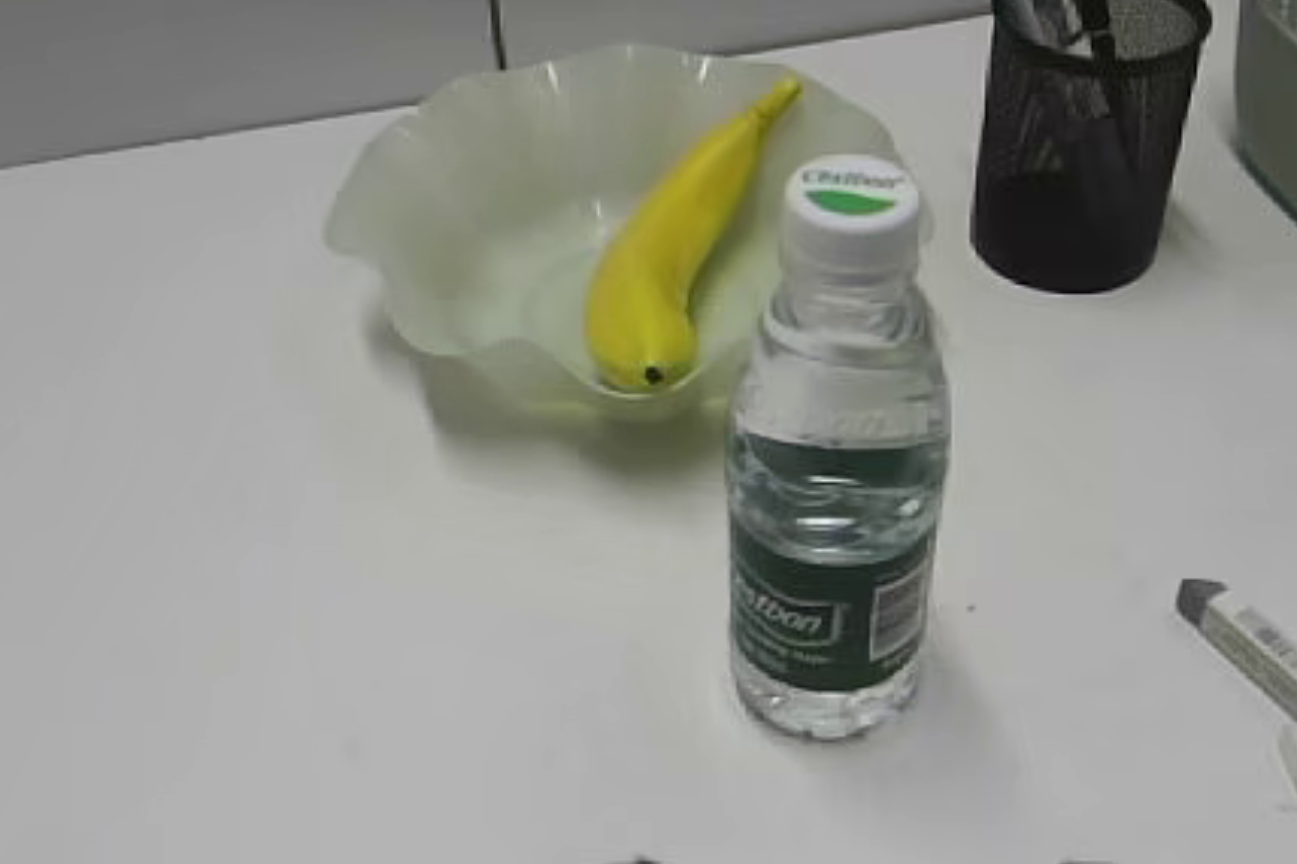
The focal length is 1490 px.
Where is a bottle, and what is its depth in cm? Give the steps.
Location: (828, 480)
Edges: (725, 447), (950, 447)
Span in the image = 950 - 725 = 225 px
True span ≈ 5.7 cm
Depth = focal length * true span / span in the image = 1490 * 5.7 / 225 = 37.7 cm
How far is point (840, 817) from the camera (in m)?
0.42
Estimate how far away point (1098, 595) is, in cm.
48.2
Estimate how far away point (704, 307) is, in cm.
57.3
